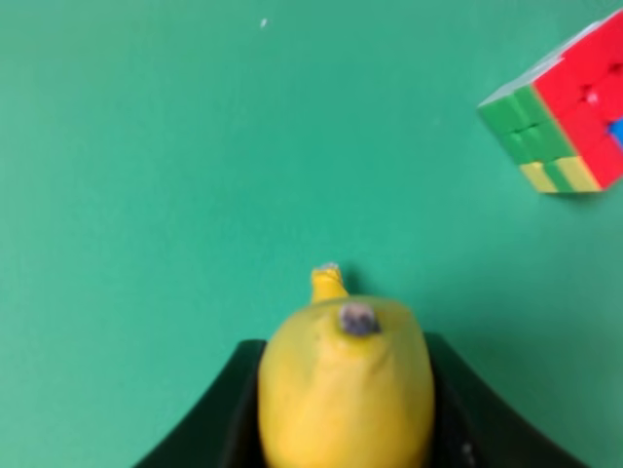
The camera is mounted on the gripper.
From the lens, the spot at pixel column 551, row 382 is about 10.1 inches away.
The distance between the lens and the spot at pixel column 604, row 82 is 8.6 inches.
Looking through the camera, the spot at pixel column 568, row 396 is about 10.1 inches away.
The depth at the spot at pixel column 610, row 404 is 10.2 inches.
The real-world distance between the spot at pixel column 600, row 415 and the spot at pixel column 604, row 82 is approximately 5.5 inches.
